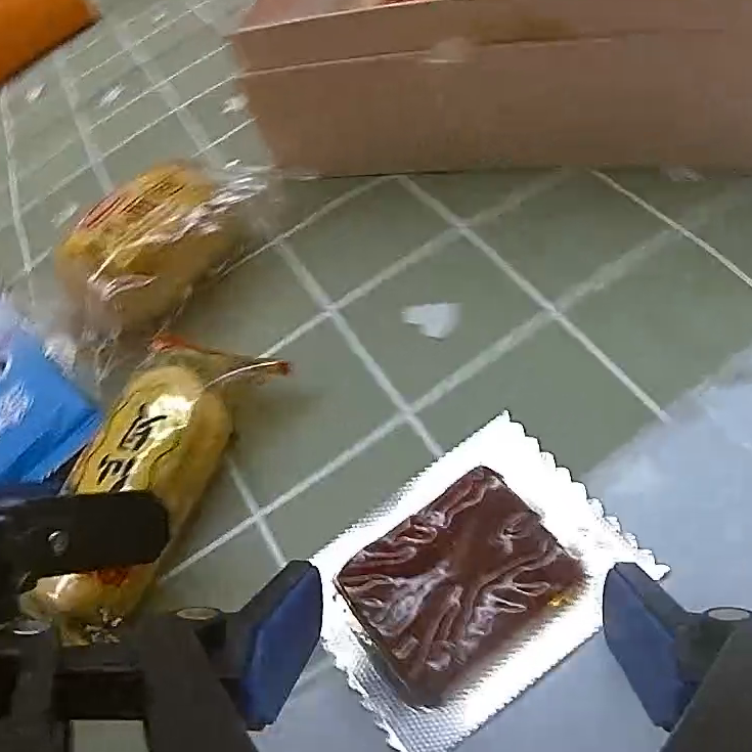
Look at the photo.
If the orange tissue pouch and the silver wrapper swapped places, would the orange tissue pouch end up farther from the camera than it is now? no
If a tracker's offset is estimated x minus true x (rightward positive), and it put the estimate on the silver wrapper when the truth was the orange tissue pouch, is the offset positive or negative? positive
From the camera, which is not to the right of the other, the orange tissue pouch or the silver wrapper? the orange tissue pouch
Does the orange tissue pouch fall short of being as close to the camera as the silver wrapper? yes
